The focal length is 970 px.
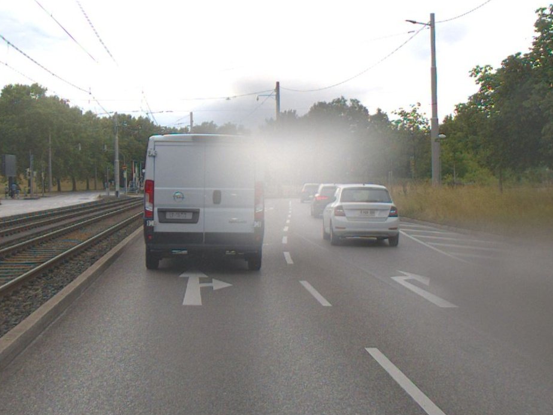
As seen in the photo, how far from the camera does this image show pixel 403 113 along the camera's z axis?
66.3m

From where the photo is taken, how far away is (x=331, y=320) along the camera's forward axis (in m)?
10.8

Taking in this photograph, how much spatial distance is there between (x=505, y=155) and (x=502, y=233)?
9.55 m

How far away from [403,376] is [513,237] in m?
18.6

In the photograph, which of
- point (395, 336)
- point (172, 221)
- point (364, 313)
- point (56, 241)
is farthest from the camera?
point (56, 241)

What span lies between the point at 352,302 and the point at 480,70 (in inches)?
1430

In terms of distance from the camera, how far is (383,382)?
7.63m

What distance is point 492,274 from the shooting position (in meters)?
16.4

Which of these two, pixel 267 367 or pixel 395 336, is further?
pixel 395 336

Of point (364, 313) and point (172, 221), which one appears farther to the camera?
point (172, 221)

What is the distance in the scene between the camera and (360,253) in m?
20.7

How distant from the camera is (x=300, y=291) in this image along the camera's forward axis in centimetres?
1349

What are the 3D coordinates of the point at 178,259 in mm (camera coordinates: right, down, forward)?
(-1619, 820, 15971)

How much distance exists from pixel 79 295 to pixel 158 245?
119 inches

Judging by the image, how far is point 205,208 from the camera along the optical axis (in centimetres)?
1538

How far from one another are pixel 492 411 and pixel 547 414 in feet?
1.25

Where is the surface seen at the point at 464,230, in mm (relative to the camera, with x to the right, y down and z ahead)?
(5825, 661, 30433)

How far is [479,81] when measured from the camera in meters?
47.2

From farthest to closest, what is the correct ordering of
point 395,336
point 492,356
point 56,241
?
point 56,241
point 395,336
point 492,356

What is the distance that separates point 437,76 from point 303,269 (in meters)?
46.7

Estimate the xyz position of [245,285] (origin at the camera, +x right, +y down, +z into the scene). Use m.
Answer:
(-0.47, 1.09, 14.35)

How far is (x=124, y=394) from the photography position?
688cm

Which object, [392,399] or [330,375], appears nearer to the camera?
[392,399]
